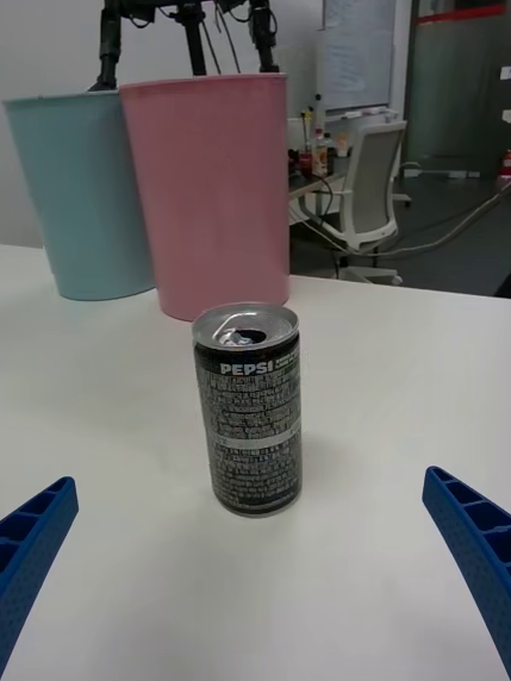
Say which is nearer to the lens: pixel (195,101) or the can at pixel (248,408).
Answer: can at pixel (248,408)
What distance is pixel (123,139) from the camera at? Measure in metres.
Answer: 0.506
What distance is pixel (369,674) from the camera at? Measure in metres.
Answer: 0.173
